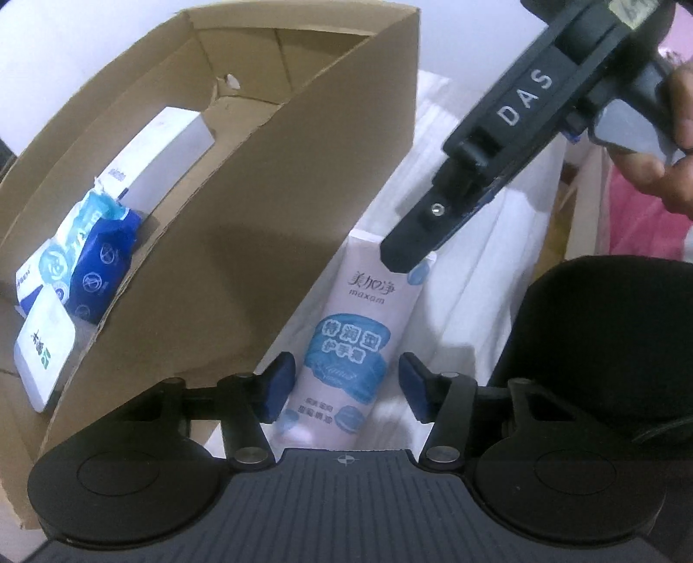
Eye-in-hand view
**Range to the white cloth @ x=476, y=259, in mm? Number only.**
197

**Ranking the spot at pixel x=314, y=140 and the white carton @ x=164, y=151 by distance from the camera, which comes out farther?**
white carton @ x=164, y=151

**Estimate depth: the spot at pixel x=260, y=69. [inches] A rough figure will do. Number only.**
9

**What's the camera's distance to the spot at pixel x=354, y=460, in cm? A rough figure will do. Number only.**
6

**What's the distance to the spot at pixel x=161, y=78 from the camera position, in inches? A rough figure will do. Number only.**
8

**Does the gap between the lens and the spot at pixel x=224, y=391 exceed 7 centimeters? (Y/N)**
Y

